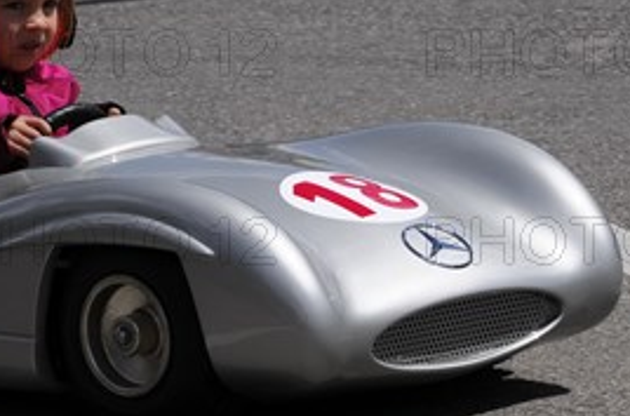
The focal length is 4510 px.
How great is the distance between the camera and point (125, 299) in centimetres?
786

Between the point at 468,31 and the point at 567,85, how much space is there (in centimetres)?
112

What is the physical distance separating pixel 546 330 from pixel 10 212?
3.26 feet

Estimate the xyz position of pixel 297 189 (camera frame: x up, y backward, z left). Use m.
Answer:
(0.03, -8.06, 0.03)

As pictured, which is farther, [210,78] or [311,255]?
[210,78]

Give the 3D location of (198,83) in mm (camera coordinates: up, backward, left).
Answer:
(355, -12852, 332)

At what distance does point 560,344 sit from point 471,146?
1.60 feet

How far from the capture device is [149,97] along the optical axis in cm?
1258

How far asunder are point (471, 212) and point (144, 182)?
2.11 ft

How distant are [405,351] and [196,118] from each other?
172 inches

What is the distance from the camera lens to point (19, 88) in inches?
349

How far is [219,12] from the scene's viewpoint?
14259mm

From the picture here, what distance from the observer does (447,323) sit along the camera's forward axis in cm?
791

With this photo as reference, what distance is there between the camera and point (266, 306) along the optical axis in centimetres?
759

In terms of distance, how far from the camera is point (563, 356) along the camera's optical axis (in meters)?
8.75

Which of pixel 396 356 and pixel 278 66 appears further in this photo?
pixel 278 66

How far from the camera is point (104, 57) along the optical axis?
13.4m

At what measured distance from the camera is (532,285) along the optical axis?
26.5 ft

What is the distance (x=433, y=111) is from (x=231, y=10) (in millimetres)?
2270

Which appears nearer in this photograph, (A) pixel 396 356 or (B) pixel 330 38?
(A) pixel 396 356

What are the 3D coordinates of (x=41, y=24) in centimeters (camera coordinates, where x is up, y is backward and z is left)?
(36, -873, 53)
